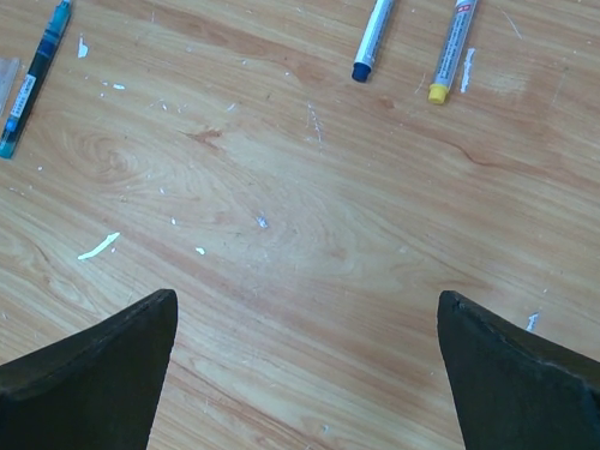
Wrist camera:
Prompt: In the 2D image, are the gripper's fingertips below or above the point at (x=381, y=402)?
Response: above

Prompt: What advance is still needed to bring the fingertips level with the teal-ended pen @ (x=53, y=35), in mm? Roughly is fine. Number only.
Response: 231

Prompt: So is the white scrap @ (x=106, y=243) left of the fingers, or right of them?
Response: left

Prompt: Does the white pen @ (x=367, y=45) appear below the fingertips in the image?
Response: no

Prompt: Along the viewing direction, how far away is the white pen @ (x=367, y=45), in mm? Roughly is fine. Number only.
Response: 263

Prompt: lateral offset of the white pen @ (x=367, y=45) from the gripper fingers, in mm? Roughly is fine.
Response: right by 39

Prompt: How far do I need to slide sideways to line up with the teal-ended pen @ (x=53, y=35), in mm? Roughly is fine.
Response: left by 170

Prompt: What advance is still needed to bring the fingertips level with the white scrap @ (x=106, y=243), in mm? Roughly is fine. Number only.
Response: 111

